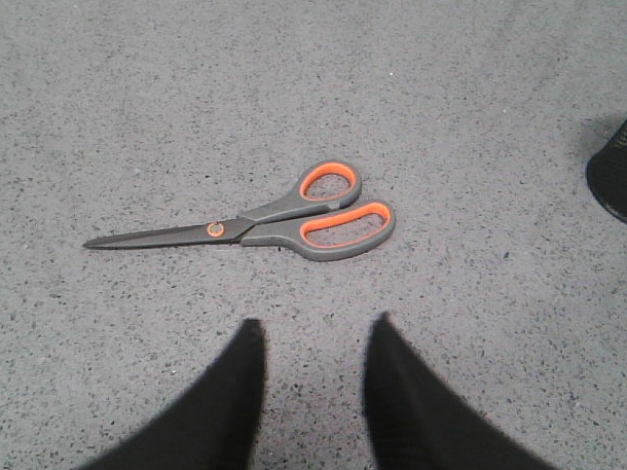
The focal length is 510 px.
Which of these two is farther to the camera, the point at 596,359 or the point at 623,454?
the point at 596,359

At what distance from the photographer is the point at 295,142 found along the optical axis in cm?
38.8

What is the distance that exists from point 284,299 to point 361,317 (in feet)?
0.160

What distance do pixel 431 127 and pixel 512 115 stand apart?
0.075m

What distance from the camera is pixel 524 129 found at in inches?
16.39

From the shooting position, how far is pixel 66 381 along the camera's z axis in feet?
0.916

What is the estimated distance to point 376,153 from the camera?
389 mm

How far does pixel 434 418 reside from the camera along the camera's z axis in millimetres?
77

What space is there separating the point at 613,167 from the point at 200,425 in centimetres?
39.6

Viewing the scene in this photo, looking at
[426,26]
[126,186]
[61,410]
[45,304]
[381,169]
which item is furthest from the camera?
[426,26]

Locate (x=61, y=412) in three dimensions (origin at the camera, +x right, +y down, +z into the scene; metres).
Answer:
(-0.130, 0.092, 0.271)

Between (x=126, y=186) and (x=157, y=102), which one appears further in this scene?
(x=157, y=102)

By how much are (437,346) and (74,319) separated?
21.3 centimetres

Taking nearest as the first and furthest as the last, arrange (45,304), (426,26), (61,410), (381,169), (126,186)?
(61,410) < (45,304) < (126,186) < (381,169) < (426,26)

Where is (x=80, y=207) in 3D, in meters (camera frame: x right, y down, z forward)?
(-0.154, -0.019, 0.339)

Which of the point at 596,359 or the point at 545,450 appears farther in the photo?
the point at 596,359

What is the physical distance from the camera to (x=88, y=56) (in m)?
0.419

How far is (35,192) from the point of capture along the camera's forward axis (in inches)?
13.48

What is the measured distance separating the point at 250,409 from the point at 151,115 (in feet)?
1.125

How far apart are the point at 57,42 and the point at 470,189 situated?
35.9 centimetres

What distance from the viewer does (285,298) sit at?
0.316 m

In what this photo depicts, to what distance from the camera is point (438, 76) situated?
1.457 ft

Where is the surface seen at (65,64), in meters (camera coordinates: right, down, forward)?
(-0.201, -0.139, 0.412)
